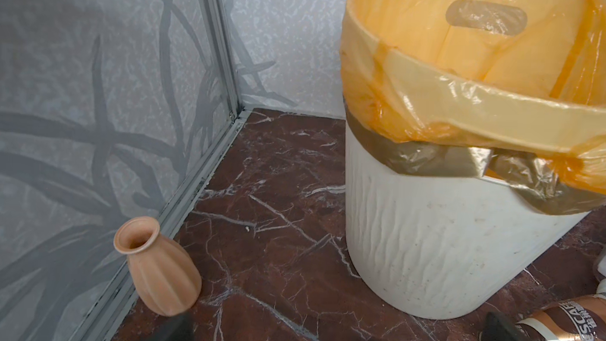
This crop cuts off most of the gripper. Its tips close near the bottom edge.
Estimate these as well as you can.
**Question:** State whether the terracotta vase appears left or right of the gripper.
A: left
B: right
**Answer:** A: left

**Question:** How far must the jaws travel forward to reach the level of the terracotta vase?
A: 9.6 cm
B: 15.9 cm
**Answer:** B: 15.9 cm

